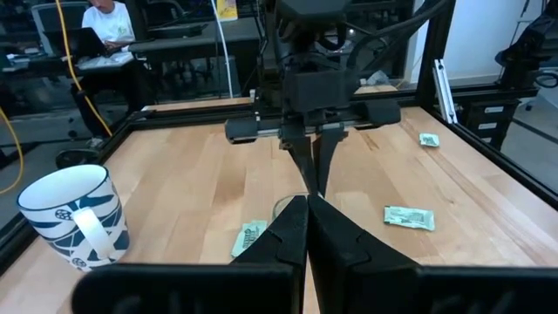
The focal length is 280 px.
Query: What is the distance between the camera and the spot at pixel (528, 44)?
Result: 0.641 m or so.
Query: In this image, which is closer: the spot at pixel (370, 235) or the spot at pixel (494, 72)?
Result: The spot at pixel (370, 235) is closest.
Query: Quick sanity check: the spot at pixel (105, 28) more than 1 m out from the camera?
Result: yep
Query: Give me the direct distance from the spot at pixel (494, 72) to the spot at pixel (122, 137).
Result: About 3.904 m.
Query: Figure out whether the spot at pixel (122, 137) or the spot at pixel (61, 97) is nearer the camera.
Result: The closer one is the spot at pixel (122, 137).
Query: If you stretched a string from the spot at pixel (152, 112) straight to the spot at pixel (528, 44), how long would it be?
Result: Roughly 0.928 m.
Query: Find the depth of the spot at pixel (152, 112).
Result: Its depth is about 0.750 m.
